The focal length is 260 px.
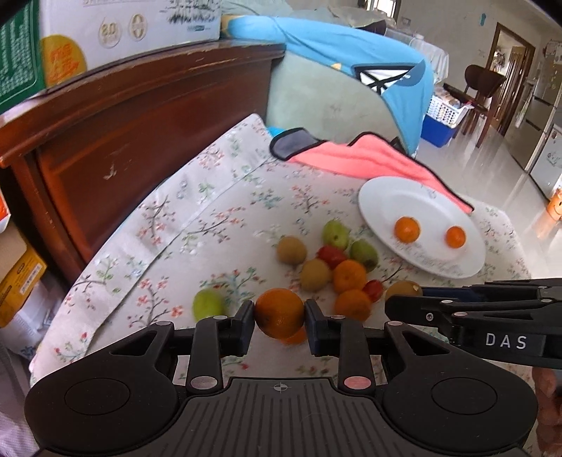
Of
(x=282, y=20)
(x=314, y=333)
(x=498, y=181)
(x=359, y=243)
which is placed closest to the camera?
(x=314, y=333)

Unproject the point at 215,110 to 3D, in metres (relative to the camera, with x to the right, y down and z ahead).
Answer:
(-0.094, -0.190, 0.333)

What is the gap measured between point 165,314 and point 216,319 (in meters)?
0.13

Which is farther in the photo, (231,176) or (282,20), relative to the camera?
(282,20)

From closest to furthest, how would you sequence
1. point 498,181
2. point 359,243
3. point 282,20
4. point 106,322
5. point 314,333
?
point 314,333 < point 106,322 < point 359,243 < point 282,20 < point 498,181

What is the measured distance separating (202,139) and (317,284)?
0.25 m

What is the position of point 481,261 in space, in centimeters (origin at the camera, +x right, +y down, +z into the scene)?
(27.2, 2.5, 28.1)

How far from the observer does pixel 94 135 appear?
0.17 meters

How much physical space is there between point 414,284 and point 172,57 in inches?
11.65

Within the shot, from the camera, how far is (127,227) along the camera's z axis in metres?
0.23

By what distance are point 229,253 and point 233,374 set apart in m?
0.12

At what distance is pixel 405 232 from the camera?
28.5 centimetres

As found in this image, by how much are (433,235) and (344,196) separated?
0.457ft

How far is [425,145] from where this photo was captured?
59.95 inches

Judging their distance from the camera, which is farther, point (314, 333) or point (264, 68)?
point (264, 68)

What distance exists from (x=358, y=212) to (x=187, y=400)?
1.048ft

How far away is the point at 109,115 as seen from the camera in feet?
0.58

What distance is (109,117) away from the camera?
0.18m

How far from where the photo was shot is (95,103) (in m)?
0.14

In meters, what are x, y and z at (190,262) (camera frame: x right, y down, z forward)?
(-0.091, 0.019, 0.250)

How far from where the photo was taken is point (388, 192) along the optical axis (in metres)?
0.37

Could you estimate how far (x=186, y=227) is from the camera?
11.15 inches

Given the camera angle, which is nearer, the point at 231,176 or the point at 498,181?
the point at 231,176
